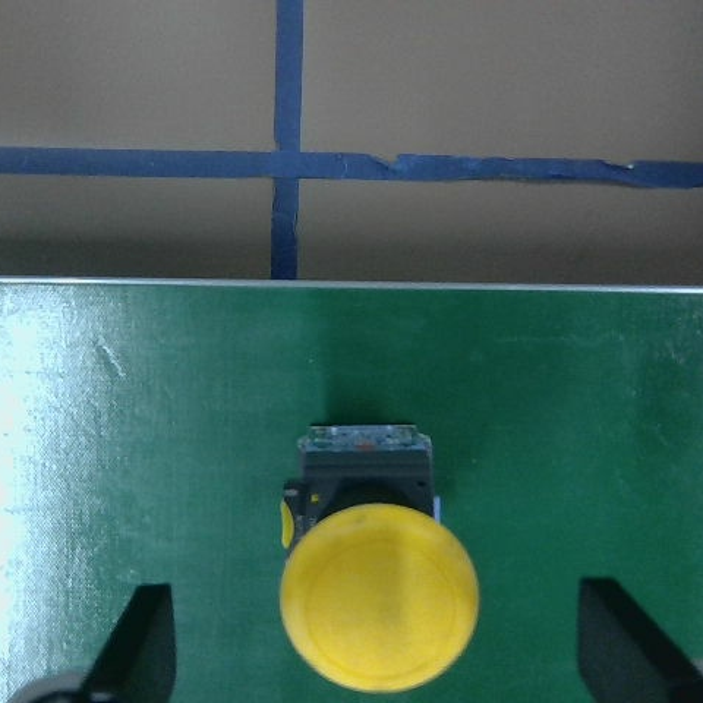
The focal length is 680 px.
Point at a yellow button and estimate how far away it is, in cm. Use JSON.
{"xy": [381, 599], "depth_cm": 14.6}
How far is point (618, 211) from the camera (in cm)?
26.3
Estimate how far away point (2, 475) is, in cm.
20.1
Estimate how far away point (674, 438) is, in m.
0.20
